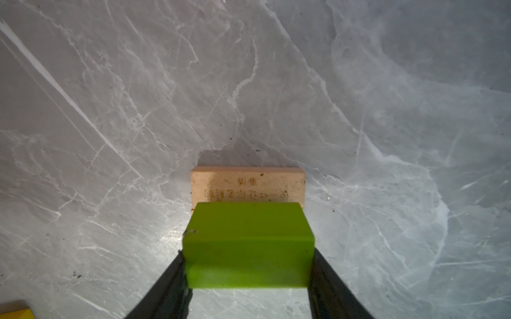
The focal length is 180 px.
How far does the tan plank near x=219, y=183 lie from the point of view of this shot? approximately 11.7 centimetres
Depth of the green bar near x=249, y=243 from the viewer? approximately 8.1 centimetres
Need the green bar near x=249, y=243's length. approximately 5.9 centimetres
